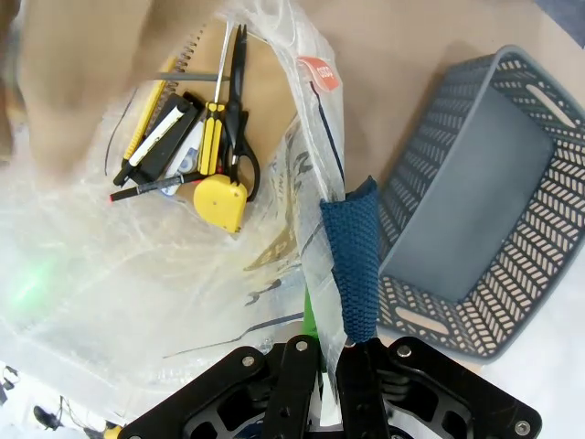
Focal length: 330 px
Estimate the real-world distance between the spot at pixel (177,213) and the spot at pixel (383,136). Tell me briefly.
My estimate is 20.6cm.

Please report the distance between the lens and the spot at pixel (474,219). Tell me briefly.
About 32.5cm.

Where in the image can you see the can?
I can't answer that: there isn't a can in the photo.

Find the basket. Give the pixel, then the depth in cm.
(475,229), 32.9cm

